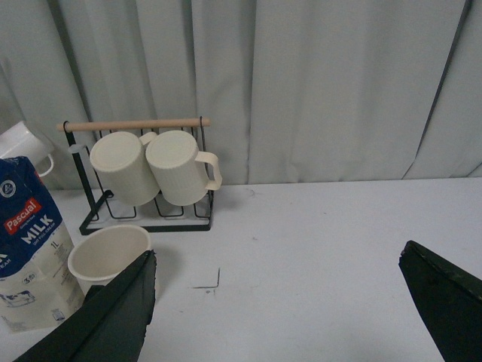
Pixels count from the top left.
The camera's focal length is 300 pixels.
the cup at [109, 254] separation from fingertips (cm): 36.1
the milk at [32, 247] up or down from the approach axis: down
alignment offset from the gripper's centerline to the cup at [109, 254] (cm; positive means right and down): -18.6, 21.3
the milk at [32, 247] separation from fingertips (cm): 30.5
